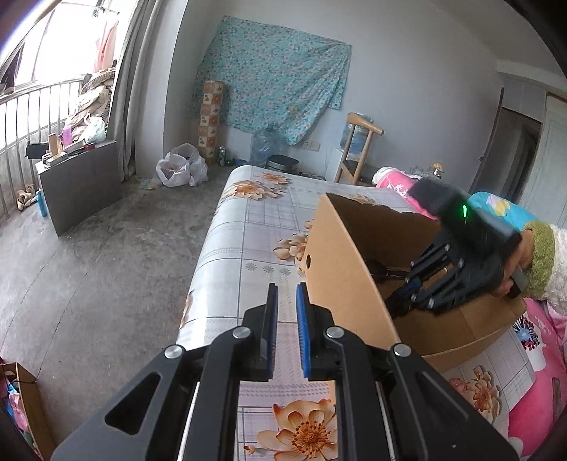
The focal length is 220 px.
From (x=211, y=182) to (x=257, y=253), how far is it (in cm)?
144.0

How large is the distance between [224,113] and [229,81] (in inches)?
12.74

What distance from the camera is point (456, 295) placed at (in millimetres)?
123

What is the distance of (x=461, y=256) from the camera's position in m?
0.137

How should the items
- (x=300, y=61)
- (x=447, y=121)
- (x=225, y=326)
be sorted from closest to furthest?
(x=225, y=326), (x=300, y=61), (x=447, y=121)

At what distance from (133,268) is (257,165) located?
141.8cm

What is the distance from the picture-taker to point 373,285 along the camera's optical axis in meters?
0.141

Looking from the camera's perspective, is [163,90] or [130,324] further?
[163,90]

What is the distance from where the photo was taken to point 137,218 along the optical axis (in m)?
1.036

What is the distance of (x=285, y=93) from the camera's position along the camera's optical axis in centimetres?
166.1

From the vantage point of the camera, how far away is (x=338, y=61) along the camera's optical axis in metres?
1.470

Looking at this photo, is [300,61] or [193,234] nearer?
[193,234]

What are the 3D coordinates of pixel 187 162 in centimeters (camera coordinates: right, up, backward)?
(-68.6, 54.8, -138.5)

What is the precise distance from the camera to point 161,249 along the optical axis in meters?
0.905

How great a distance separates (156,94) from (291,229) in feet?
5.065

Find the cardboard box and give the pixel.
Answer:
[340, 262]

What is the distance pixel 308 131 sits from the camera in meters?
1.888

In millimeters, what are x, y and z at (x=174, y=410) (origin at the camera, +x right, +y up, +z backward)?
(-33, -52, -45)

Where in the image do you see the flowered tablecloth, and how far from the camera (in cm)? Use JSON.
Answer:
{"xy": [234, 248], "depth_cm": 31.8}
